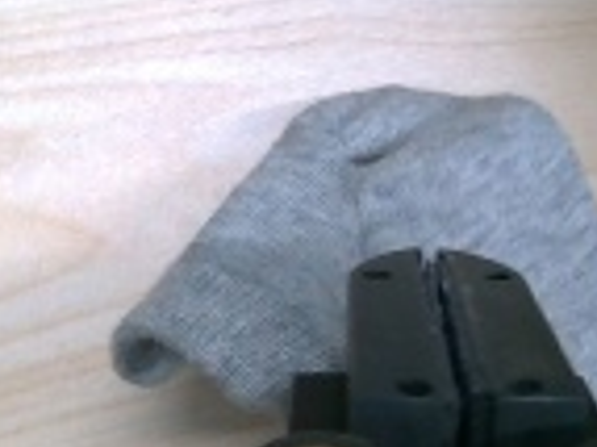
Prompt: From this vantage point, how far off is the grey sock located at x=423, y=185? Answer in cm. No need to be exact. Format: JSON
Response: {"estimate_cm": 14}

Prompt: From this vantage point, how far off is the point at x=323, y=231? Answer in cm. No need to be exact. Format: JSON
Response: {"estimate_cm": 14}

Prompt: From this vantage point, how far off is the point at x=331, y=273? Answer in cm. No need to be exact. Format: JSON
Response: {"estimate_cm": 14}

